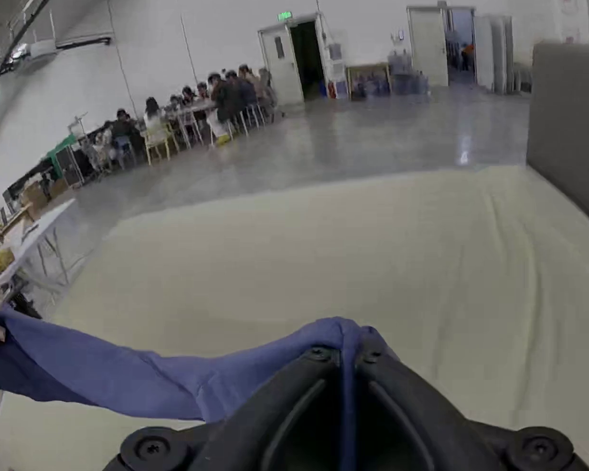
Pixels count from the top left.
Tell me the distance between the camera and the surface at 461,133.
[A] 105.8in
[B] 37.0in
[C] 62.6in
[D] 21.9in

[A] 105.8in

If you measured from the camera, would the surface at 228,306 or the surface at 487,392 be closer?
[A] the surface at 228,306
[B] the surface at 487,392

[B] the surface at 487,392

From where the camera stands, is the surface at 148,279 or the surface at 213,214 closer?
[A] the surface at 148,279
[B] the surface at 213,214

[A] the surface at 148,279

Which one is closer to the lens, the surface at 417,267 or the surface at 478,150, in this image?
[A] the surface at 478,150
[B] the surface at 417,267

[B] the surface at 417,267

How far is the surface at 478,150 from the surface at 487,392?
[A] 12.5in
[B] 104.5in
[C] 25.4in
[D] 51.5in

[B] 104.5in

